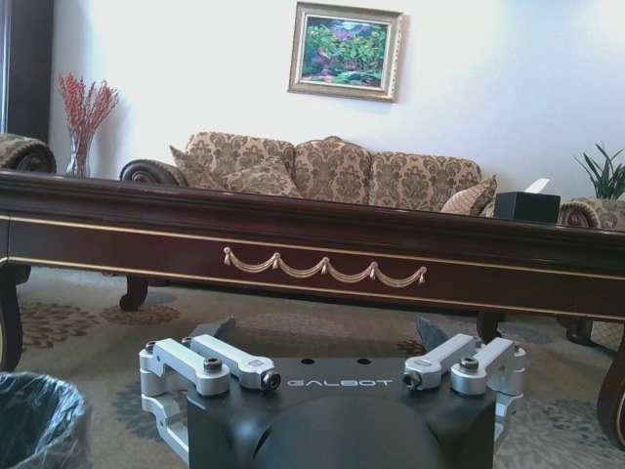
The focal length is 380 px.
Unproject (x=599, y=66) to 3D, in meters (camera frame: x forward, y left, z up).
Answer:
(2.823, -2.173, 1.267)

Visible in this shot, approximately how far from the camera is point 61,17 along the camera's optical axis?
2.839 metres

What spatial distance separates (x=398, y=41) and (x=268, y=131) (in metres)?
1.171

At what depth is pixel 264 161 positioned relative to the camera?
2.541 meters

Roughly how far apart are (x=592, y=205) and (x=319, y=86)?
1.925 m

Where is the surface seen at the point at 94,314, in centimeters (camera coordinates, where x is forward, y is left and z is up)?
(147.4, 82.7, -30.0)

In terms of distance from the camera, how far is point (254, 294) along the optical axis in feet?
6.761

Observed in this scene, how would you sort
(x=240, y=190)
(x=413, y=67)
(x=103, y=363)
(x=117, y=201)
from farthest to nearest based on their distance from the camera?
(x=413, y=67) → (x=240, y=190) → (x=103, y=363) → (x=117, y=201)

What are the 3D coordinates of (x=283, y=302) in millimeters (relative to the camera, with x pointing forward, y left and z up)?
(1964, 122, -336)

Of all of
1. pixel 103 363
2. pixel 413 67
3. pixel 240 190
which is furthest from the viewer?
pixel 413 67

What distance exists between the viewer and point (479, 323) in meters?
1.580

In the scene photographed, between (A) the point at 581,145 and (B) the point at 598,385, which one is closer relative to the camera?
(B) the point at 598,385

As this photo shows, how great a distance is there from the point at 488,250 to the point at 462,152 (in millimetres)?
2274

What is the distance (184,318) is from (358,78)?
2.178 meters

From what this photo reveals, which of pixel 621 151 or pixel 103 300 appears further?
pixel 621 151

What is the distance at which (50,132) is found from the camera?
290.1 cm

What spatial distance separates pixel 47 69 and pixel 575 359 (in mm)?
3680

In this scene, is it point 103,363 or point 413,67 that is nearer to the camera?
point 103,363

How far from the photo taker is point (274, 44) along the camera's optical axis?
2835 mm

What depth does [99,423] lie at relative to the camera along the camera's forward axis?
31.27 inches

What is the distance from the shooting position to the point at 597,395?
1.178 metres

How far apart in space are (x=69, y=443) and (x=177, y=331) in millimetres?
1075

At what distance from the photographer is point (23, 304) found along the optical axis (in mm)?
1498
